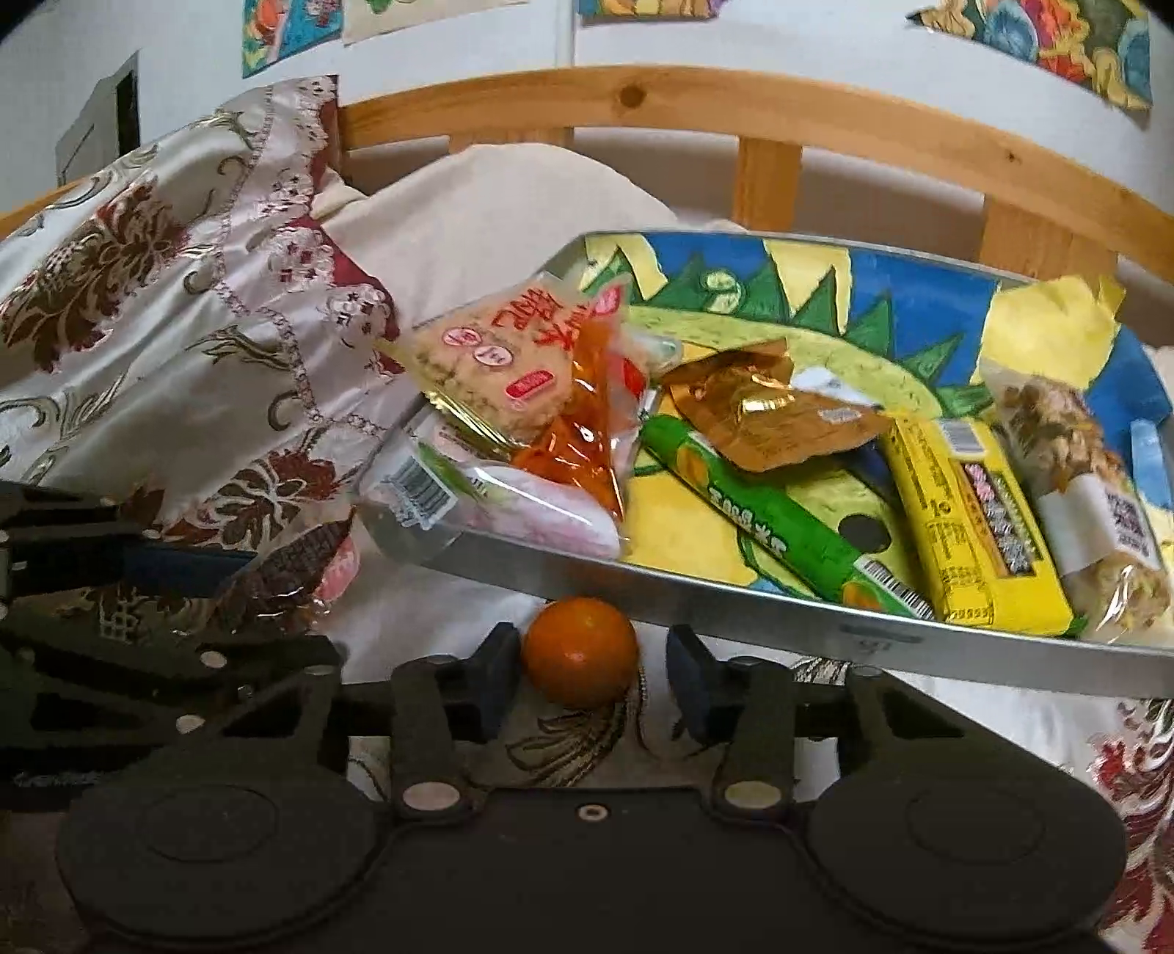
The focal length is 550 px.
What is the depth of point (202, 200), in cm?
30.4
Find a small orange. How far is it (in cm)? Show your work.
Position in the image: (580, 649)
Endpoints: (577, 709), (584, 597)
Span in pixels = sqrt((584 - 577)^2 + (709 - 597)^2) = 112 px
Actual span ≈ 3.1 cm
Depth = focal length * actual span / span in pixels = 550 * 3.1 / 112 = 15.2 cm
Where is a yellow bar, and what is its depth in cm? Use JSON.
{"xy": [976, 530], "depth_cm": 14.5}
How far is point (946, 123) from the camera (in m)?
0.243
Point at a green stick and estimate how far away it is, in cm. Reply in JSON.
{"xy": [772, 514], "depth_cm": 17.4}
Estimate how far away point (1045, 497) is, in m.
0.152
